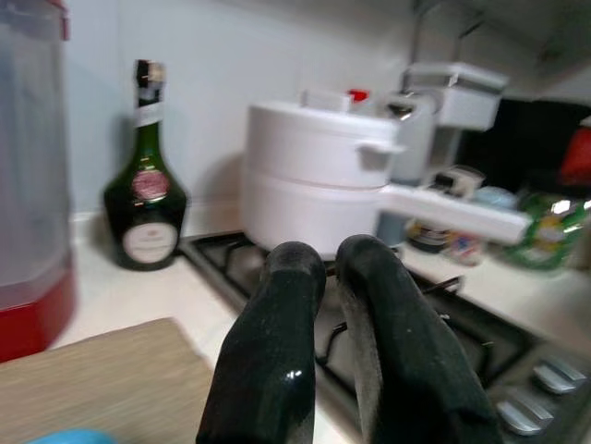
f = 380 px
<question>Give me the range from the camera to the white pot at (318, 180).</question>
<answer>16.7 in</answer>
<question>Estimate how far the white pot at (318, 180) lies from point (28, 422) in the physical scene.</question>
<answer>12.7 in</answer>
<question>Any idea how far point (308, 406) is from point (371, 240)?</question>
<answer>1.8 in</answer>
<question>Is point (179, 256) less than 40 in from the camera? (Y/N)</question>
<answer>Y</answer>
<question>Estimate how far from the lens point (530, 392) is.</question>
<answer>13.3 in</answer>
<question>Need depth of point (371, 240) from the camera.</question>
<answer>3.7 in</answer>
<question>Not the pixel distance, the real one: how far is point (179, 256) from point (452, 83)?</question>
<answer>24.2 in</answer>
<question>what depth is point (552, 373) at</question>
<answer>13.3 in</answer>
